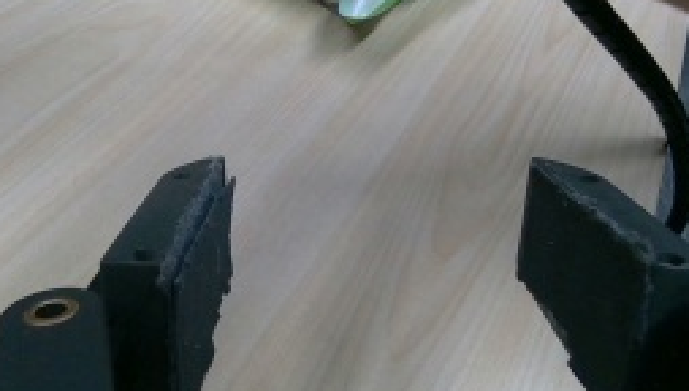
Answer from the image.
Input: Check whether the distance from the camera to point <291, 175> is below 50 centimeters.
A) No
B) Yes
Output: B
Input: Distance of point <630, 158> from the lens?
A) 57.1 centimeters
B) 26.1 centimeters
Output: B
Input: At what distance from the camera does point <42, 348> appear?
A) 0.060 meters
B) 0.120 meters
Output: A
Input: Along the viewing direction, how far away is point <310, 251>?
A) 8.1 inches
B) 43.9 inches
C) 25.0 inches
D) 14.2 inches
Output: A
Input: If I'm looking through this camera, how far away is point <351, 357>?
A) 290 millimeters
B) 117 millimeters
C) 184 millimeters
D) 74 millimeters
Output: C
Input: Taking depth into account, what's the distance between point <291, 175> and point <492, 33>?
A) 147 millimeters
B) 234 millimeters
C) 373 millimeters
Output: A
